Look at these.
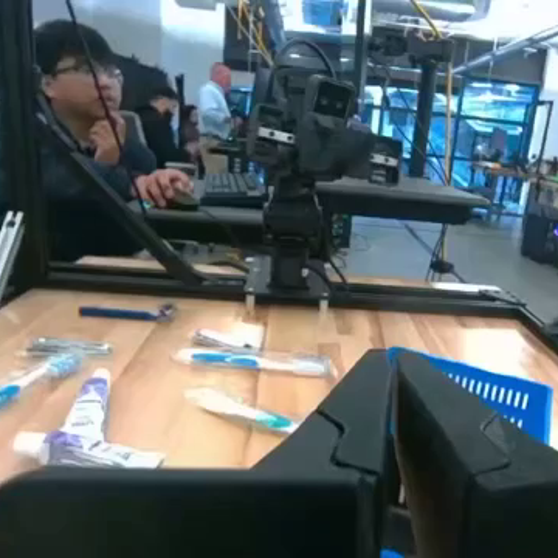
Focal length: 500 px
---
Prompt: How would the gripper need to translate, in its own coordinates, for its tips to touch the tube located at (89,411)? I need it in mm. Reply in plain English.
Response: I can touch the tube located at (89,411) with my fingertips by moving 225 millimetres to the left, 188 millimetres down and 251 millimetres forward.

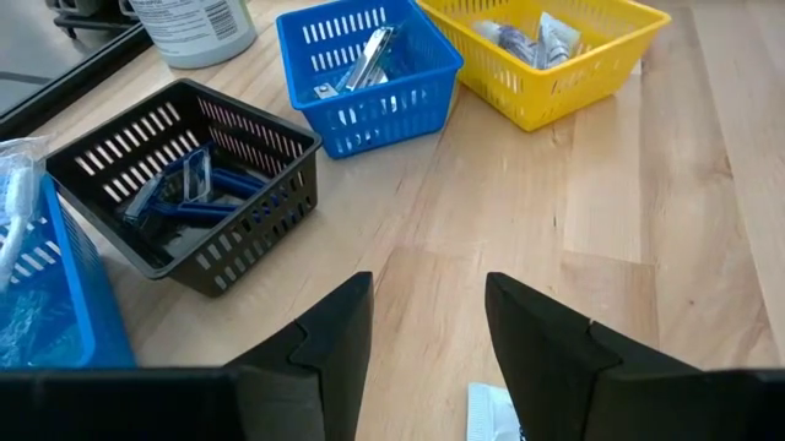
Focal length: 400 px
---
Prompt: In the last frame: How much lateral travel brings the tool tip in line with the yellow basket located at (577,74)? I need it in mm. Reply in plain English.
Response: The TCP must translate sideways to align with the yellow basket located at (577,74), by 107 millimetres to the right.

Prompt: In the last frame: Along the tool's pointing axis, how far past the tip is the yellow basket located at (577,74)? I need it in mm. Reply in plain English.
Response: Counting only the direction the gripper points, the yellow basket located at (577,74) is ahead of the jaw tips by 179 millimetres.

